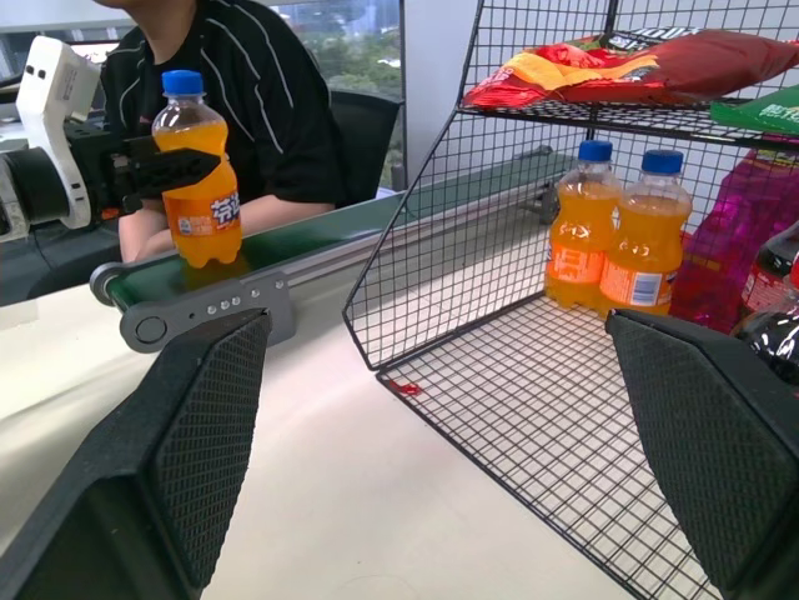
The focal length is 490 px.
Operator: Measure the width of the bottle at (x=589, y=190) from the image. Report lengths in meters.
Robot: roughly 0.050 meters
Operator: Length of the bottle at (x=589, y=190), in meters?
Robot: roughly 0.153 meters
